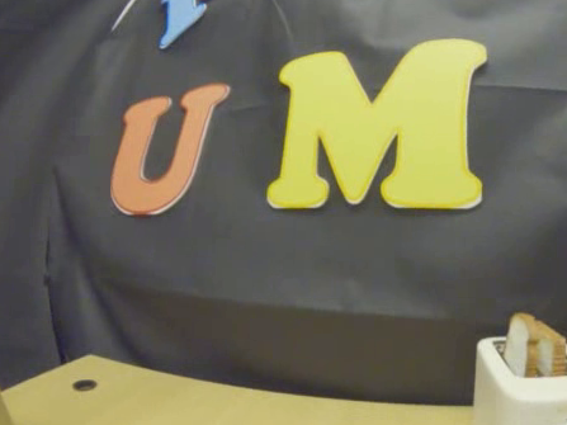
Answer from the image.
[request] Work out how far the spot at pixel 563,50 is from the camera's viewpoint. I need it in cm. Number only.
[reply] 50.2
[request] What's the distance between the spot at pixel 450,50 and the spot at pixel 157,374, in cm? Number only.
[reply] 85.6
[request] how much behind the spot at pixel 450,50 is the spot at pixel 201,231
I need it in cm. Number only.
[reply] 17.5
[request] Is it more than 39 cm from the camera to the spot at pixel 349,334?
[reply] yes
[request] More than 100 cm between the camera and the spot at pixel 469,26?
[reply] no
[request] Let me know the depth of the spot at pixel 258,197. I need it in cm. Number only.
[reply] 72.6
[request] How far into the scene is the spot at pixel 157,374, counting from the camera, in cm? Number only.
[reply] 78.7
